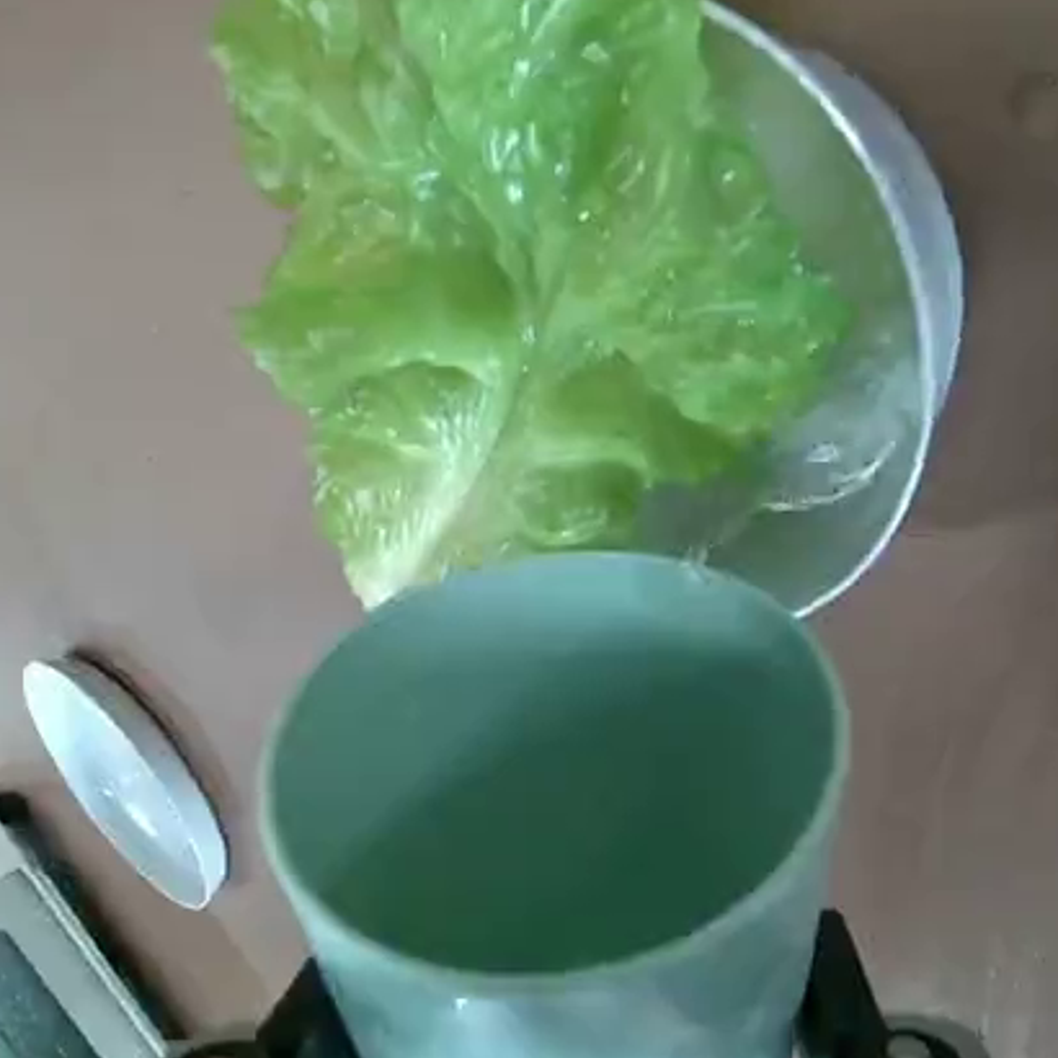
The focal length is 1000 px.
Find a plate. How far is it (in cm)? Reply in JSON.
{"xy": [135, 806], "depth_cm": 65.4}
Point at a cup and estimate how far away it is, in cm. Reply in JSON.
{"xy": [553, 785], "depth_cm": 14.8}
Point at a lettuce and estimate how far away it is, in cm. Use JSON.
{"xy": [540, 308], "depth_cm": 18.9}
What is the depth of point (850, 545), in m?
0.178
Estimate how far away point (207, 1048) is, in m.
0.110
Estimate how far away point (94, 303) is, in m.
0.387
